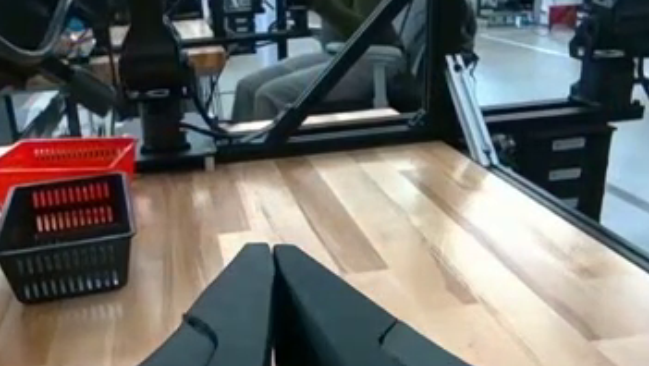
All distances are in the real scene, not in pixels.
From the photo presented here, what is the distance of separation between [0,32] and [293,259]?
331 millimetres

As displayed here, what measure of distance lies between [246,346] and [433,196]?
60.3 centimetres

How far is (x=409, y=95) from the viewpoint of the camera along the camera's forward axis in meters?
0.929

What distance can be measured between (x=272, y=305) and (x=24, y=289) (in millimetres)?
449

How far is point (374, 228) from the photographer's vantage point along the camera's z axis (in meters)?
0.585

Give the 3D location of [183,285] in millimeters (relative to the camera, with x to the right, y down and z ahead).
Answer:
(-117, 85, 488)

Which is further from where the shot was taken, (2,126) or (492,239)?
(2,126)

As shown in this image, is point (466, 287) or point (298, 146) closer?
point (466, 287)

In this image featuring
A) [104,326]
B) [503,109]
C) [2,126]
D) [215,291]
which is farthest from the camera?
[2,126]

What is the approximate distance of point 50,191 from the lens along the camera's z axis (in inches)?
21.72

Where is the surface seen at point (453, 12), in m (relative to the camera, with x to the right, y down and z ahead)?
(0.159, -0.216, 0.784)

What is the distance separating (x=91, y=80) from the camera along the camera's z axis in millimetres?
415

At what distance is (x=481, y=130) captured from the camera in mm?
770

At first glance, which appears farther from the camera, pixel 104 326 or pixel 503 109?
pixel 503 109

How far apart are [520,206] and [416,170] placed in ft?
0.441

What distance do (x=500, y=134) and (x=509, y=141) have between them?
1.7 centimetres

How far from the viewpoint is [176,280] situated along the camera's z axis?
495mm

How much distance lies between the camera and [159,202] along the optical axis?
650 millimetres

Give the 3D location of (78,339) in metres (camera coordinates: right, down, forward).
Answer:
(-0.180, 0.115, 0.418)

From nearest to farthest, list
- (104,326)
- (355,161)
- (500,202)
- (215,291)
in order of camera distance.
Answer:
(215,291) < (104,326) < (500,202) < (355,161)

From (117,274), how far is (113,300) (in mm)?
24

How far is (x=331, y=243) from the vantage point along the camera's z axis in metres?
0.560

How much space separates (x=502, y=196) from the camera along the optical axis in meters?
0.656
